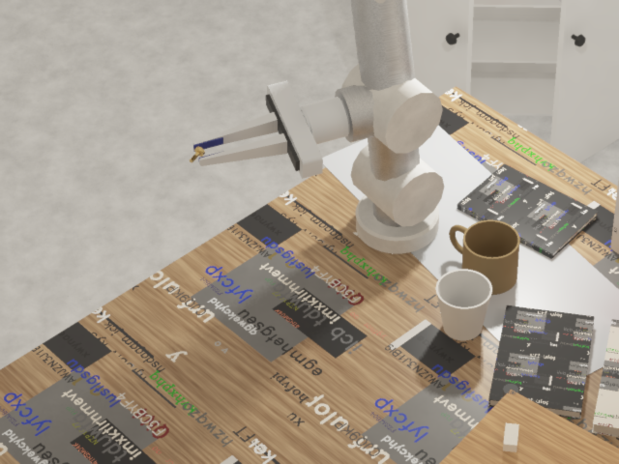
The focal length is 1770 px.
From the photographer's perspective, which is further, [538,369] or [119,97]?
[119,97]

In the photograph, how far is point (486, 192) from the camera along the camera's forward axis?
9.232 ft

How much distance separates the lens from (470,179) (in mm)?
2854

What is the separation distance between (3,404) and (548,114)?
2107mm

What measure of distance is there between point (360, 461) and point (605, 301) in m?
0.477

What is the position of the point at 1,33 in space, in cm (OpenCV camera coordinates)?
(-80.5, -51.9, 462.3)

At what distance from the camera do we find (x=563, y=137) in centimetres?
405.8

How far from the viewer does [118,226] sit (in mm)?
4061

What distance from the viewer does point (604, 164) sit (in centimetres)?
416.4

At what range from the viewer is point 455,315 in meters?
2.549

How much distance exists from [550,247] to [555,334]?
189 millimetres

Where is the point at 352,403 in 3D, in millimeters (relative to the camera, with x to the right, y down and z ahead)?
(61, 244, 2513)

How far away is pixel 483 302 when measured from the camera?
8.332ft

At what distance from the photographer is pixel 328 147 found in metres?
4.243

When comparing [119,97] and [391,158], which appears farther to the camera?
[119,97]

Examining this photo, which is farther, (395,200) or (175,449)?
(395,200)

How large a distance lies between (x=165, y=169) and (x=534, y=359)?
1.818 meters
